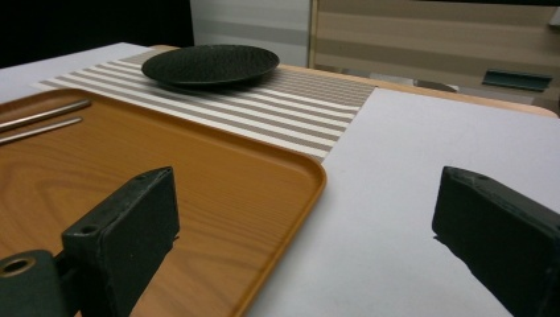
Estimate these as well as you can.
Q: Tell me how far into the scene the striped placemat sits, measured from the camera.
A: The depth is 34.7 centimeters.
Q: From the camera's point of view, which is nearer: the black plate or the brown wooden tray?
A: The brown wooden tray, it seems.
